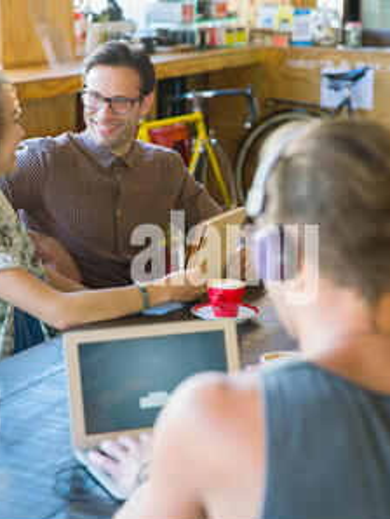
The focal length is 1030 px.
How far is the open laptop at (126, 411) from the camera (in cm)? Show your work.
Opposite edges: (121, 325), (121, 500)
True size ~ 26.2 cm
Size in pixels = 500 - 325 = 175 px
Depth = focal length * true size / size in pixels = 1030 * 26.2 / 175 = 154.2 cm
